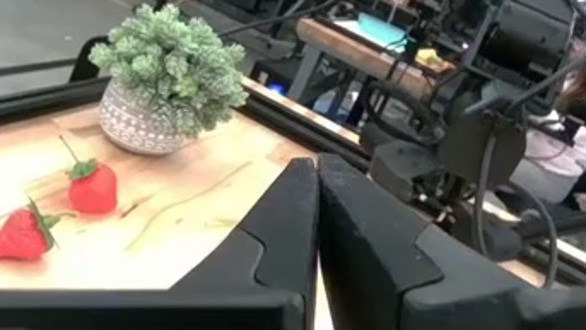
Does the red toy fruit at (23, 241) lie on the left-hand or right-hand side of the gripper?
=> Left.
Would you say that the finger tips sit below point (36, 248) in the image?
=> No.
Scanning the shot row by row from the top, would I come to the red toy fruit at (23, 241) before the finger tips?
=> No.
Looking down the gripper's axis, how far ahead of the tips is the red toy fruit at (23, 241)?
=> ~19.2 centimeters.
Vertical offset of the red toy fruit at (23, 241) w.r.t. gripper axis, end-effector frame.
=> 15.4 centimeters down.
